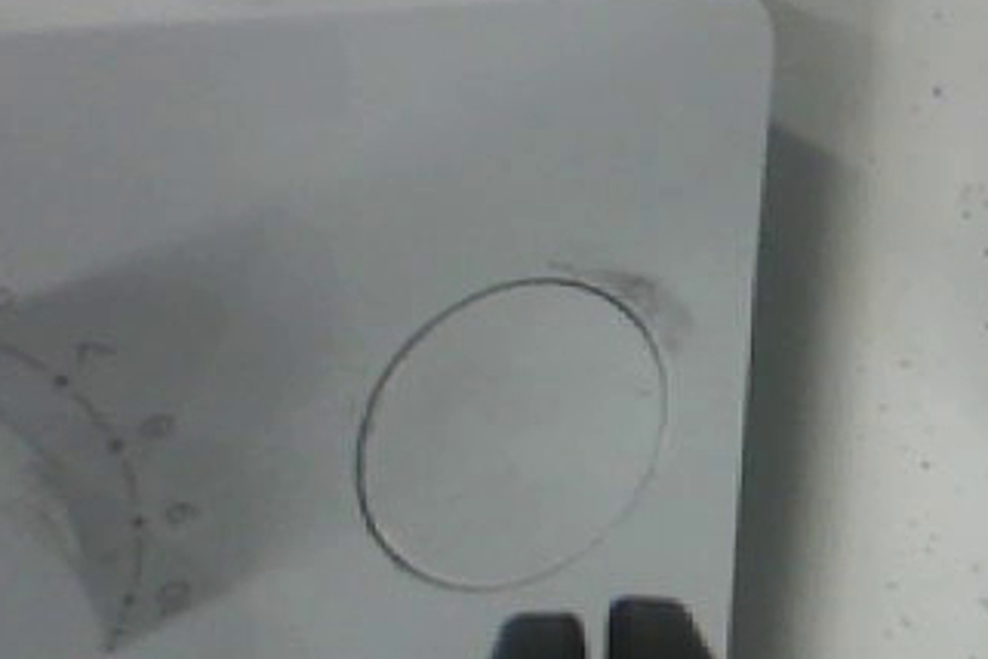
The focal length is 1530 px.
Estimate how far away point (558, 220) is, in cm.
15.0
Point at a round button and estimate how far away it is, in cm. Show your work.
Position in the image: (515, 432)
Edges: (400, 550), (629, 321)
Size in pixels = √((629 − 400)² + (550 − 321)²) = 324 px
Physical size ≈ 3.3 cm
Distance = focal length × physical size / size in pixels = 1530 × 3.3 / 324 = 15.6 cm
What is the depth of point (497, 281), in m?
0.15
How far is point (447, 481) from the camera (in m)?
0.15
